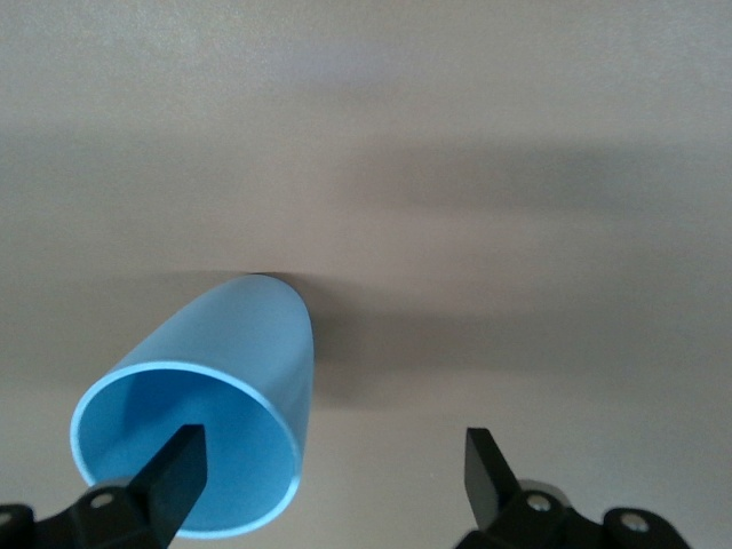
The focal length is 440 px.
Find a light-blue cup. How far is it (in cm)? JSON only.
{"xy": [227, 365], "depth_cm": 14.0}
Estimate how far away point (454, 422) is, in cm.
26.8
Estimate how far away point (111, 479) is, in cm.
12.5
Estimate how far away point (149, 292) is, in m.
0.240
